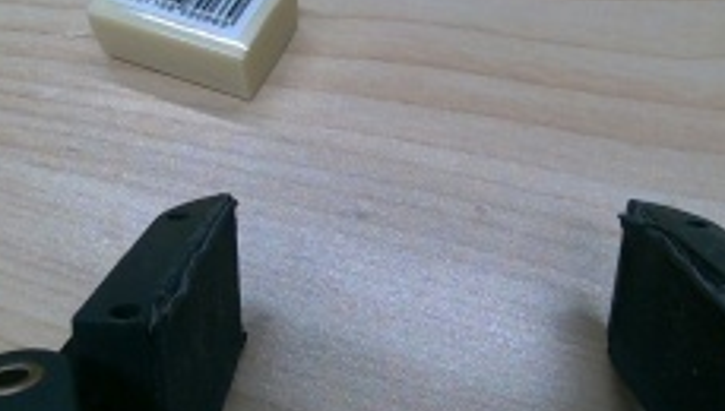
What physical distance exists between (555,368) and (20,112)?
0.105 m

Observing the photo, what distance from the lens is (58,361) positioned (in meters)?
0.064

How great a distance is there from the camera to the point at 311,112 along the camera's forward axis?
129mm

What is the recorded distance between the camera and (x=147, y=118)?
0.129 meters

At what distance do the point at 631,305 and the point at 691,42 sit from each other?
0.076 meters

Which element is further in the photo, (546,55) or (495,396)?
(546,55)

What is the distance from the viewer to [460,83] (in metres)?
0.133

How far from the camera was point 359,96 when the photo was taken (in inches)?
5.16

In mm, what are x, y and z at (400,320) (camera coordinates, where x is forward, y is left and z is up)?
(108, -6, -18)

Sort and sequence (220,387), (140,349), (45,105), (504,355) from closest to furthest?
(140,349)
(220,387)
(504,355)
(45,105)

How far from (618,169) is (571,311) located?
30 mm

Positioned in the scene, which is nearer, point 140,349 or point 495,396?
point 140,349

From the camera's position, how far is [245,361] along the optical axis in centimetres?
10.5

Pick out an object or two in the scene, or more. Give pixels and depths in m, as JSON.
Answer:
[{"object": "eraser", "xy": [194, 17], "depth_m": 0.124}]

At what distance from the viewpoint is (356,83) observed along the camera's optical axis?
0.133m

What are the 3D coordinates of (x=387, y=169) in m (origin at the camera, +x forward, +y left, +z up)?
(0.122, -0.005, 0.006)

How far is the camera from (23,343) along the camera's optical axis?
10.6 centimetres
